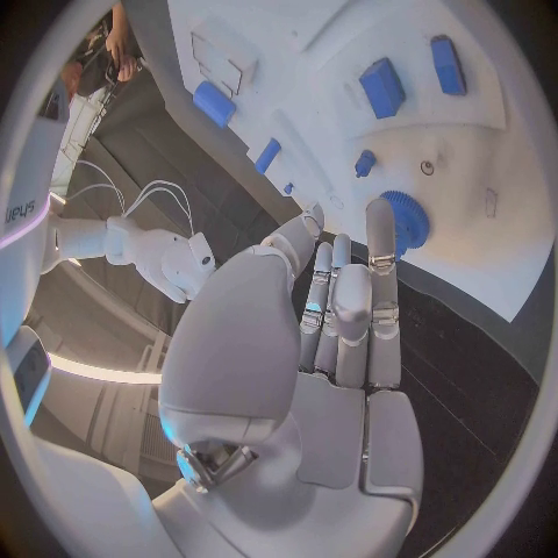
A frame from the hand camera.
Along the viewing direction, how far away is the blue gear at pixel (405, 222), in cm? Maybe 11.2 centimetres.
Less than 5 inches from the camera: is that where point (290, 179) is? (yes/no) No.
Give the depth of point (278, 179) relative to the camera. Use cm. 27.3 centimetres.
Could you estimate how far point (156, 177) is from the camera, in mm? The camera is 897 millimetres from point (156, 177).
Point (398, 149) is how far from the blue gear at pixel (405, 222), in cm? Around 5.4 centimetres.
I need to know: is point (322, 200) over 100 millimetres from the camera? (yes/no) Yes.
